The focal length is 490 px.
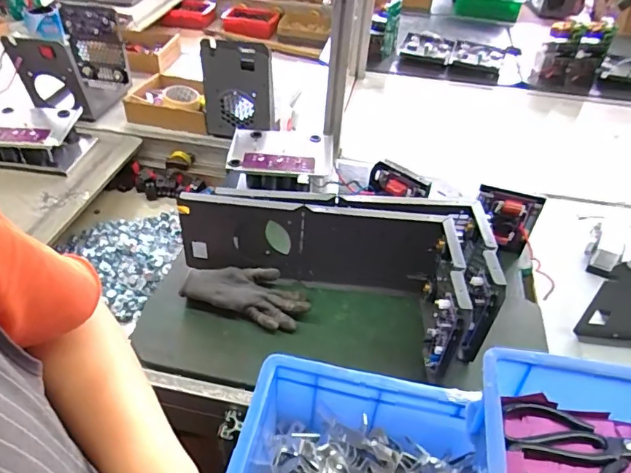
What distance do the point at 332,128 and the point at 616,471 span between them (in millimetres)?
859

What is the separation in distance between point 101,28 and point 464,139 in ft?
3.511

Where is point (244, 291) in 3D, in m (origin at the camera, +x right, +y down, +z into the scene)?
(-0.108, 0.085, 0.726)

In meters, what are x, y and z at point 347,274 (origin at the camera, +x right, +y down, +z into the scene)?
(0.049, 0.063, 0.781)

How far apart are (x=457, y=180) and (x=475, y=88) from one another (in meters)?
0.311

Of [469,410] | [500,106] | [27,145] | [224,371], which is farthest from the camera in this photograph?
[500,106]

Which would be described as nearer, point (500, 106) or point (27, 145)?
point (27, 145)

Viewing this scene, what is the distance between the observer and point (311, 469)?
0.487 m

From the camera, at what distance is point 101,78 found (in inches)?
51.95

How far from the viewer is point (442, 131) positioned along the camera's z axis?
1614 millimetres

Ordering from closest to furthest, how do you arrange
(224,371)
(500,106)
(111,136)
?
(224,371), (111,136), (500,106)

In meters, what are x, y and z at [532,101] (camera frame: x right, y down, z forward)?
(0.602, -0.368, 1.457)

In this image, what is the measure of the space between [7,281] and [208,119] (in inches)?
36.62

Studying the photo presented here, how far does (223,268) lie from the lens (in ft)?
2.480

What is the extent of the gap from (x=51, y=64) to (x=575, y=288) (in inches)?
45.59

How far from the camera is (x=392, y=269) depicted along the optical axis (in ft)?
2.512

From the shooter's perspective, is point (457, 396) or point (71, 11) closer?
point (457, 396)

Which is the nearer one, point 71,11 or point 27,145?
point 27,145

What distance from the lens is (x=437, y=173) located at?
67.63 inches

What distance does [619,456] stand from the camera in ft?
1.298

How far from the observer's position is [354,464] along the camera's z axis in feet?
1.653

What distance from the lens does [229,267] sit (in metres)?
0.758

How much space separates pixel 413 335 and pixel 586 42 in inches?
47.25
